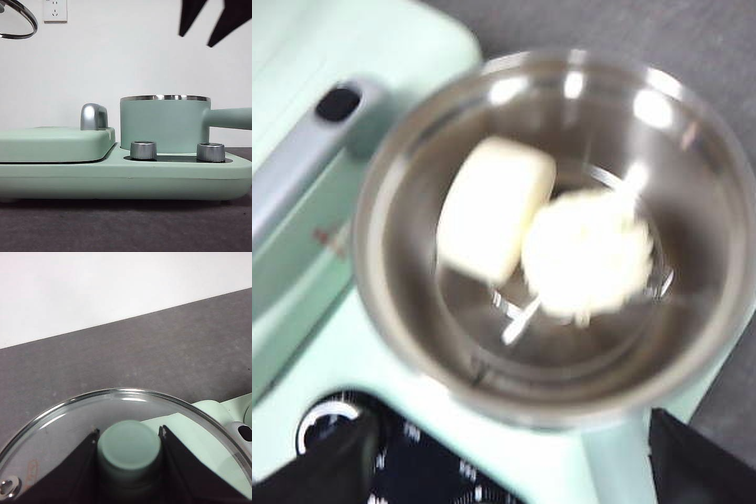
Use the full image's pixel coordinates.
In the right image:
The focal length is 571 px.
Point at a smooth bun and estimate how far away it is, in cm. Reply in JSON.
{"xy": [493, 206], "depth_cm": 23.5}
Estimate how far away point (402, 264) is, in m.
0.24
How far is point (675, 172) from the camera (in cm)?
22.9
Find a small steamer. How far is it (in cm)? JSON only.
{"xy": [556, 231], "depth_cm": 22.9}
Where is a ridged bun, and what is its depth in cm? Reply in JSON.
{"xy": [589, 255], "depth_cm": 22.6}
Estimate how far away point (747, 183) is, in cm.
21.0
